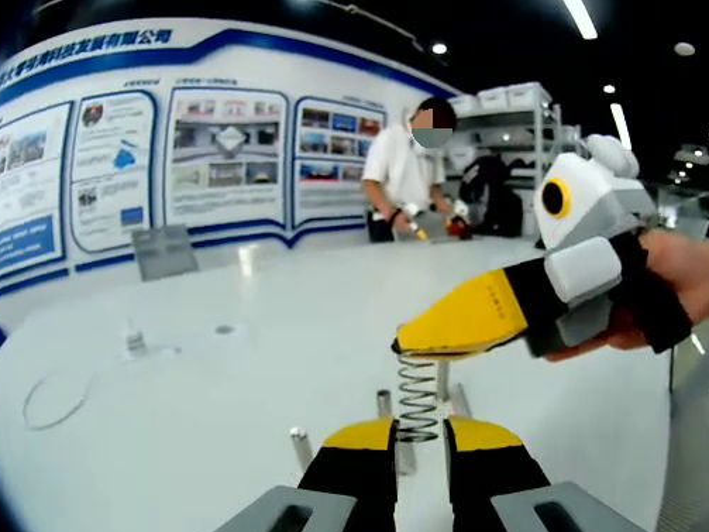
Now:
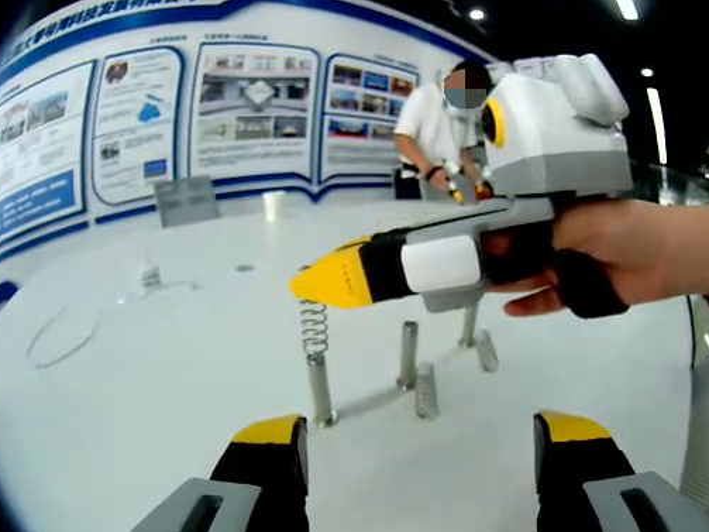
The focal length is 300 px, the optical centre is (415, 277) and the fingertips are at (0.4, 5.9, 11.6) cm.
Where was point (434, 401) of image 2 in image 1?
[412, 460]
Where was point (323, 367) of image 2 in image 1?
[306, 438]
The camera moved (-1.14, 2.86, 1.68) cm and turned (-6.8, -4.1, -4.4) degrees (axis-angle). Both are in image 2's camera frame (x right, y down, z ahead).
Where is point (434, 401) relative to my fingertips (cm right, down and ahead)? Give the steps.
In image 1: (412, 460)
Lens distortion: too large to triangulate
Depth ~ 21.2 cm
Right of the camera ~ 1.4 cm
Down from the camera ~ 9.4 cm
From the fingertips = (right, down, depth) - fingertips = (1.4, 9.4, 21.2) - (0.4, 5.9, 11.6) = (1.0, 3.5, 9.6) cm
Between the fingers? no
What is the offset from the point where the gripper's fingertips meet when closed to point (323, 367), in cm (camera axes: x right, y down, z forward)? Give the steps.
In image 1: (306, 438)
Lens distortion: too large to triangulate
Depth ~ 17.0 cm
Right of the camera ~ -5.6 cm
Down from the camera ~ 5.5 cm
From the fingertips = (right, down, depth) - fingertips = (-5.6, 5.5, 17.0) - (0.4, 5.9, 11.6) = (-6.0, -0.4, 5.4) cm
Between the fingers? no
